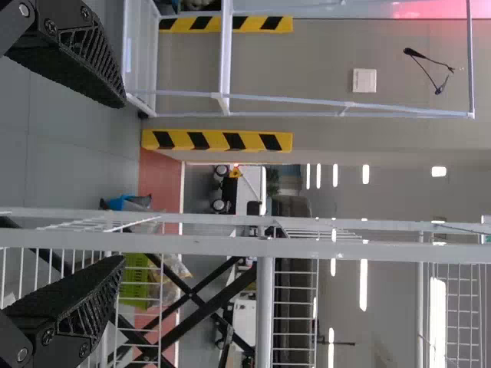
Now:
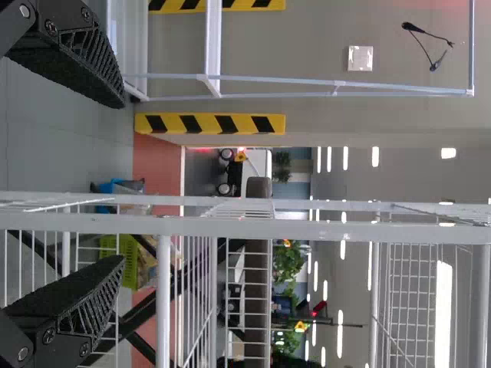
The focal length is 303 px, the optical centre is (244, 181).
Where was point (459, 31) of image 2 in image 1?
[459, 57]
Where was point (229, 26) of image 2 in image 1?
[237, 47]
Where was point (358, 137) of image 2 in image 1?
[358, 156]
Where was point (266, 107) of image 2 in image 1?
[272, 126]
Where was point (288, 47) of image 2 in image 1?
[293, 68]
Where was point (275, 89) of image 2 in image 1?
[280, 108]
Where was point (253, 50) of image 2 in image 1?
[260, 71]
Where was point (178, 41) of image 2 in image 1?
[187, 60]
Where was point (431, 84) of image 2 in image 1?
[436, 107]
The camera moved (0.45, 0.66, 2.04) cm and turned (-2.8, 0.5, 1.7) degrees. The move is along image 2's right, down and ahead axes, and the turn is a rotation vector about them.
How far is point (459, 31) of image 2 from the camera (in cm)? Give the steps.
In image 1: (459, 57)
Lens distortion: small
Without the rotation = (459, 57) rotated by (2.8, -0.5, -1.7) degrees = (456, 34)
Parallax in x = 456 - 459 = -3 px, too small to triangulate
Depth by eye ≈ 142.8 cm
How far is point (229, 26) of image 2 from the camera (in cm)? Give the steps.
In image 1: (237, 47)
Lens distortion: small
Without the rotation = (237, 47) rotated by (2.8, -0.5, -1.7) degrees = (230, 29)
Parallax in y = 29 - 26 = 3 px, too small to triangulate
Depth by eye ≈ 156.0 cm
